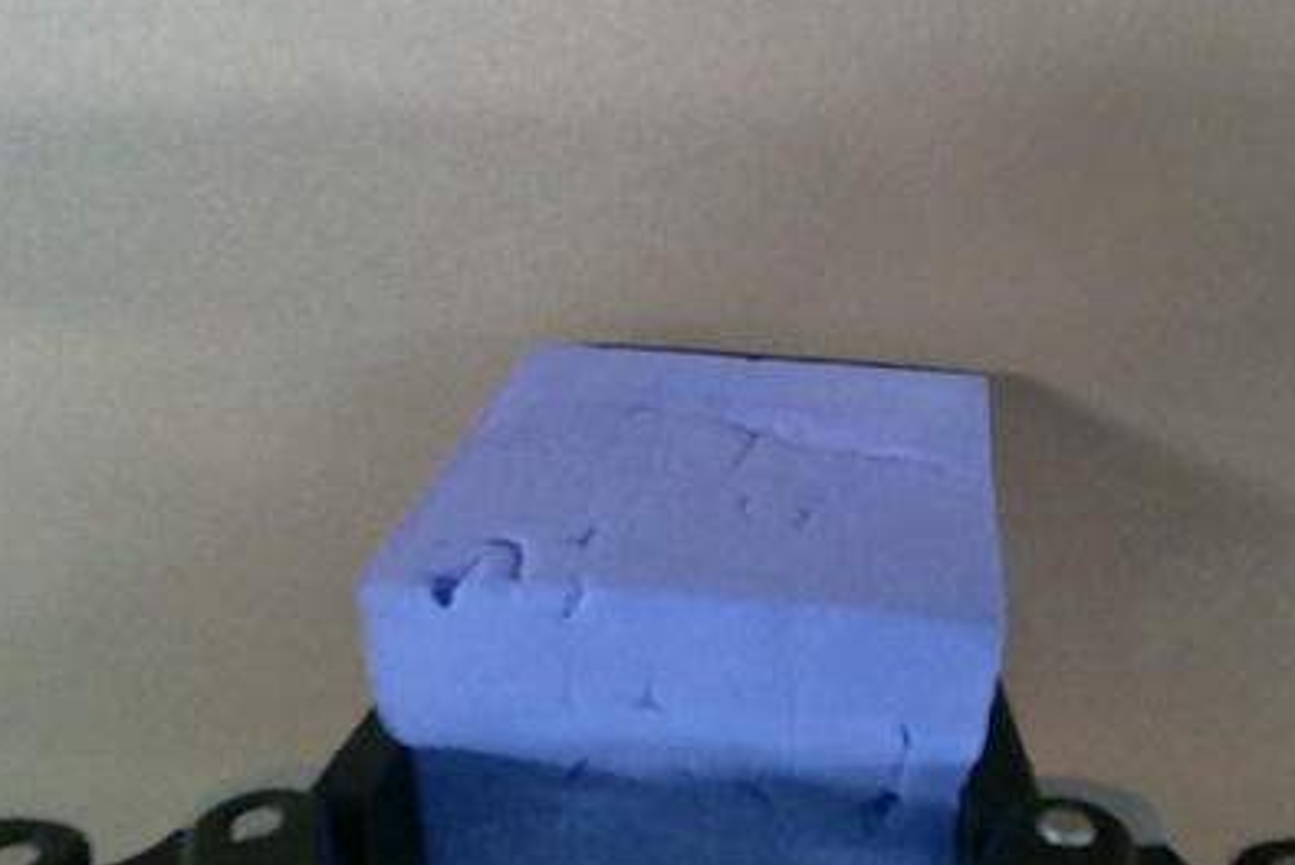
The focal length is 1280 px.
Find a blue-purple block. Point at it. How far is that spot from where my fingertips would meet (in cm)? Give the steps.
Where the fingertips would meet: pixel (702, 746), depth ≈ 16.4 cm
Blue-purple block: pixel (688, 610), depth ≈ 11.9 cm
Forward = object depth − fingertip depth = 11.9 − 16.4 = -4.5 cm
Right of the fingertips ≈ 0.2 cm
Down from the fingertips ≈ -3.0 cm
Distance = √(forward² + right² + down²) = √((-4.5)² + 0.2² + (-3.0)²) = 5.4 cm
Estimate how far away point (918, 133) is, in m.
0.169
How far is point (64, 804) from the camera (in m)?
0.211
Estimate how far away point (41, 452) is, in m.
0.195
